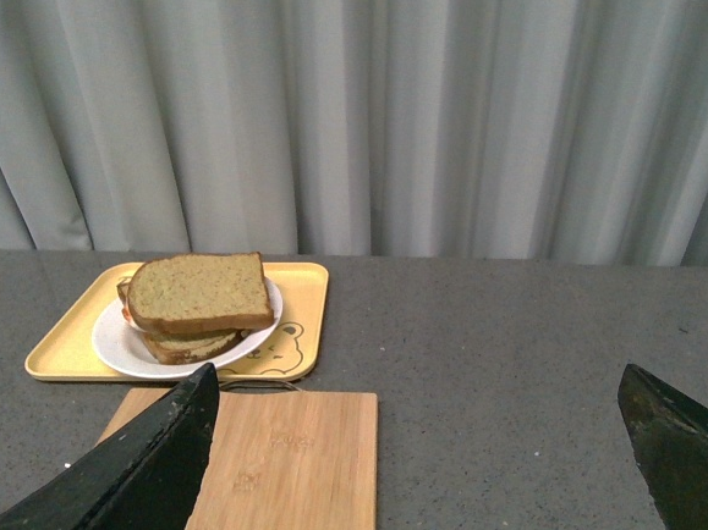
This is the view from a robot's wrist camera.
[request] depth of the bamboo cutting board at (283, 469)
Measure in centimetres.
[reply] 39.4 cm
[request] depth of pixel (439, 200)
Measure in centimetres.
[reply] 69.8 cm
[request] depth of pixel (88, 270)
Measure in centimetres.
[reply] 71.5 cm
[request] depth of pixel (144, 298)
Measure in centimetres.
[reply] 50.7 cm
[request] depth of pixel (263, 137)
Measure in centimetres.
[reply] 65.4 cm
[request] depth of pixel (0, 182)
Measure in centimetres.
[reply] 71.4 cm
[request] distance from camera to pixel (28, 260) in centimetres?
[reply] 74.5 cm
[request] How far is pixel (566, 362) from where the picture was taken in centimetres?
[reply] 52.1 cm
